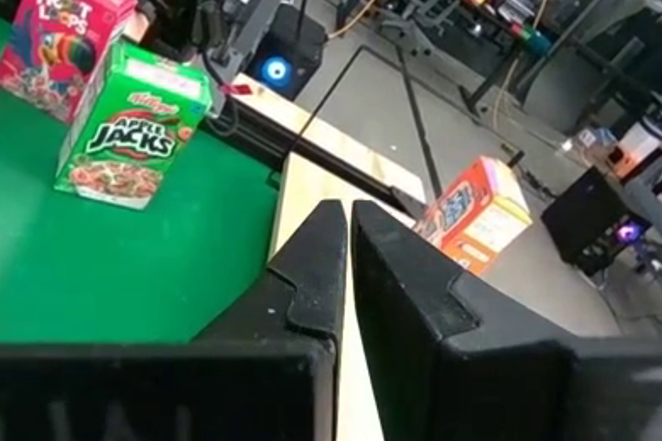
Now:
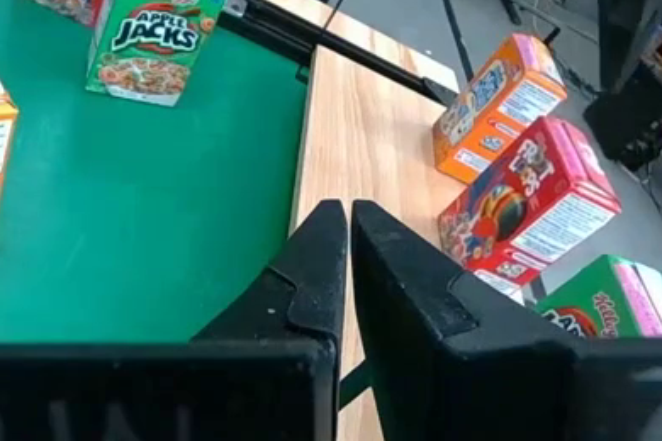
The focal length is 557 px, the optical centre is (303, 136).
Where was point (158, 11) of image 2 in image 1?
[137, 117]
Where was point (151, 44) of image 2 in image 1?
[127, 149]
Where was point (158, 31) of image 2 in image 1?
[135, 136]
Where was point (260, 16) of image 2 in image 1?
[236, 119]
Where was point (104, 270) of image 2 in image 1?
hidden
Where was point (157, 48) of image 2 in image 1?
[132, 152]
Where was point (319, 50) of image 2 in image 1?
[292, 156]
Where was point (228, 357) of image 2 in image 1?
on the gripper
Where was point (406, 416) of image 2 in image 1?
on the gripper
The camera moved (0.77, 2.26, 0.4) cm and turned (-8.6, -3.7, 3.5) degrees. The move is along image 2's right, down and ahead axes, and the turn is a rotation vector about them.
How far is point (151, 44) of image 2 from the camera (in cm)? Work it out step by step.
In image 1: (127, 149)
Lens distortion: small
Corrected for the turn = (127, 149) rotated by (8.6, 3.7, -3.5) degrees = (163, 75)
Disparity in y = 75 - 44 = 31 px
Pixels from centre = 75 - 136 = -61 px
Depth = (focal length × move down - pixels from centre × move ahead) / disparity = (557 × 2.26 - (-61) × 0.4) / 31 = (1258.82 - (-24.4)) / 31 = 1283.22 / 31 = 41.4 cm
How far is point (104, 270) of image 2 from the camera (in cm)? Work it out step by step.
In image 1: hidden, so can't triangulate
Depth by eye ≈ 33.2 cm
